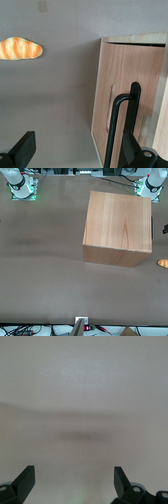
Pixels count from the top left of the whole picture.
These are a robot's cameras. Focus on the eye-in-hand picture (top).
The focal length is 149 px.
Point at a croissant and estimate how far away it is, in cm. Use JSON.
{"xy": [16, 49], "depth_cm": 39.9}
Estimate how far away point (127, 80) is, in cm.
26.9
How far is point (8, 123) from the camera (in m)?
0.481
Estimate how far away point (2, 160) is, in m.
0.099
